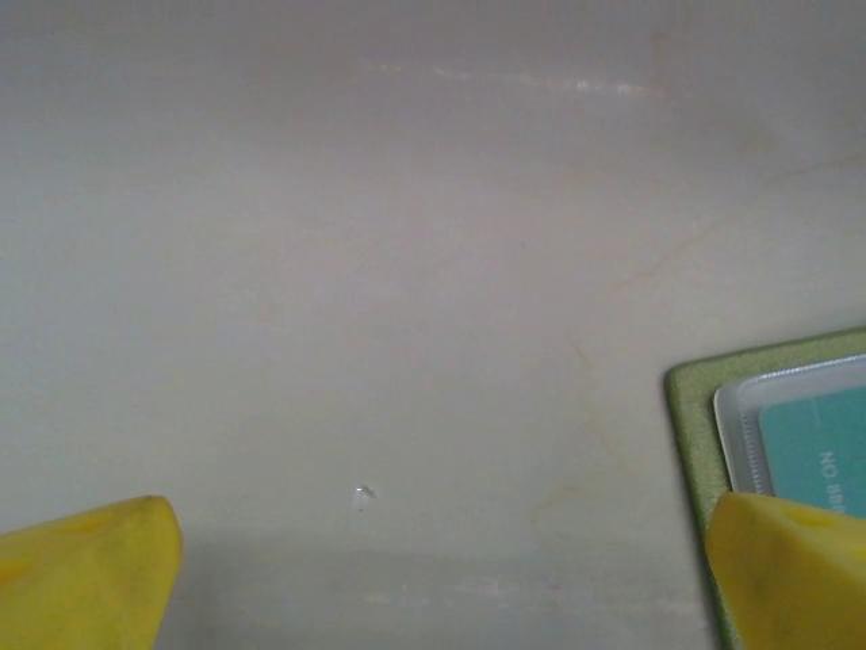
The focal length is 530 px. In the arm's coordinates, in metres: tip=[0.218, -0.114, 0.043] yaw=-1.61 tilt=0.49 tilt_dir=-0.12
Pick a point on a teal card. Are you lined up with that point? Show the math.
Teal card: at (813, 436)
Going straight down, the gripper lands at: (436, 478)
Gap right in the image ≈ 0.090 m
Gap up in the image ≈ 0.009 m
Image right, in the arm's axes = (cos(yaw), sin(yaw)) = (cos(-1.61), sin(-1.61)) = (-0.039, -0.999)
Image up, in the arm's axes = (-sin(yaw), cos(yaw)) = (0.999, -0.039)
Move = gap right × image right + gap up × image up = 0.090 × (-0.039, -0.999) + 0.009 × (0.999, -0.039) = (0.005, -0.090) m
Goal = tip + move = (0.218, -0.114) + (0.005, -0.090) = (0.223, -0.204) m
Length of the move = √(0.005² + (-0.090)²) = 0.090 m
Lined up (within 0.02 m)? 0.090 ≥ 0.02, so no
